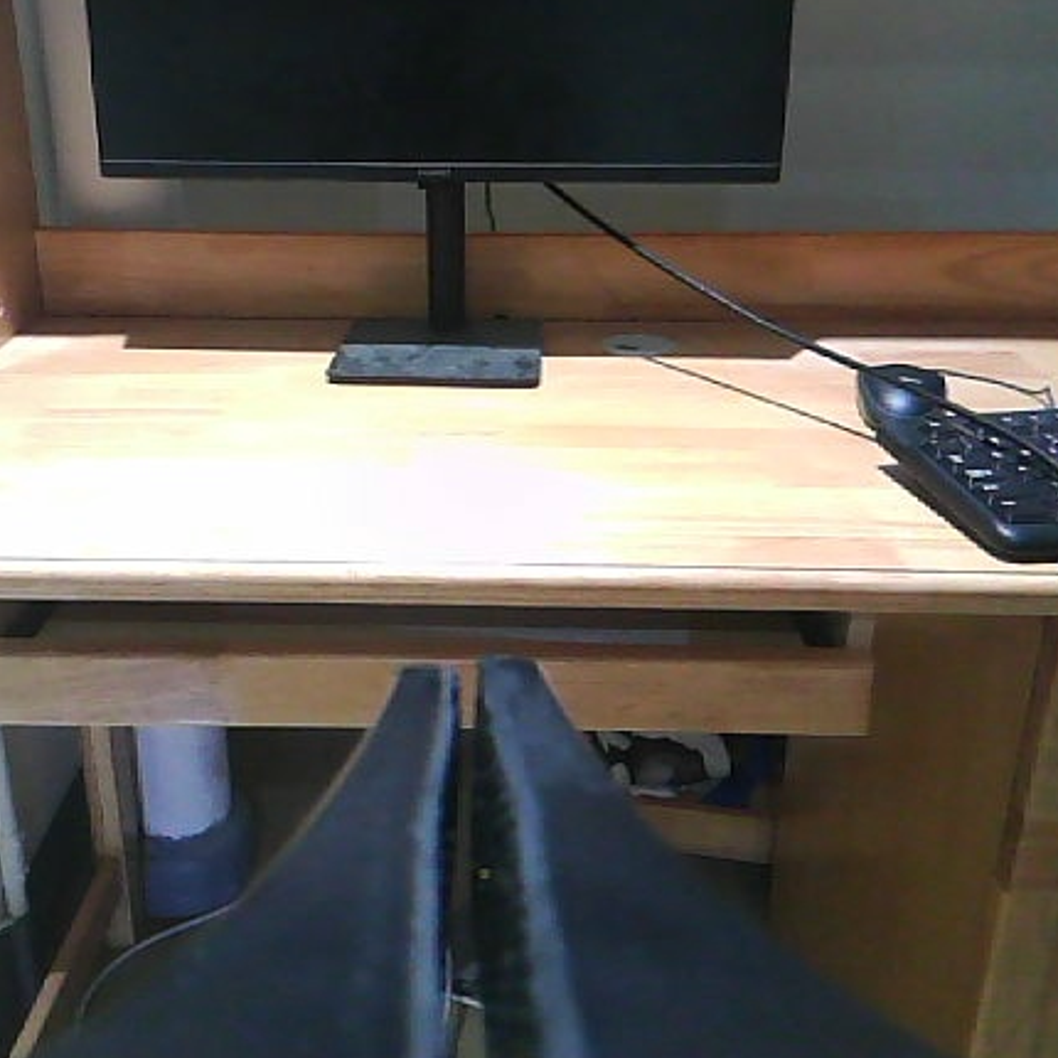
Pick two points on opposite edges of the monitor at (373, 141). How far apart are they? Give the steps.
Physical size ≈ 53.7 cm
Edge pixels: (97, 141), (783, 141)
Size in pixels = 783 - 97 = 686 px
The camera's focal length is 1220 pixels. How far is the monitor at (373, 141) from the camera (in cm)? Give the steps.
Distance = focal length × physical size / size in pixels = 1220 × 53.7 / 686 = 95.5 cm
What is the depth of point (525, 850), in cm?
8.4
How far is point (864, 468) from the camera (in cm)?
80.5
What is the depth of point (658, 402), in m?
0.929
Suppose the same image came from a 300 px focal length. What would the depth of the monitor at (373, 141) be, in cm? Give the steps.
Distance = focal length × physical size / size in pixels = 300 × 53.7 / 686 = 23.5 cm
